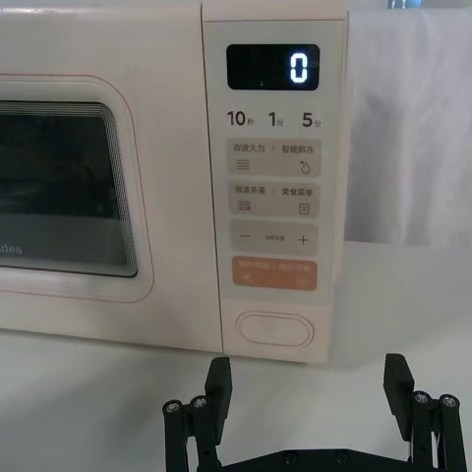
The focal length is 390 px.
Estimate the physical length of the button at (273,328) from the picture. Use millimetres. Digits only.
58
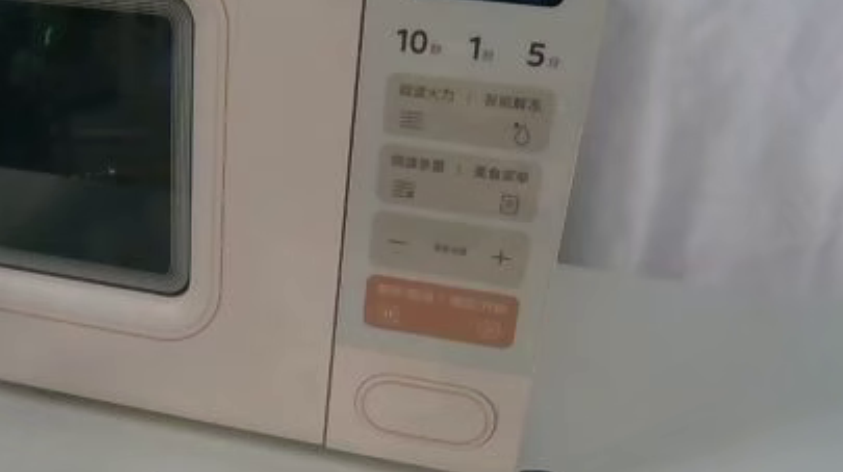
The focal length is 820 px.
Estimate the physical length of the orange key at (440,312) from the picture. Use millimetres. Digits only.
58
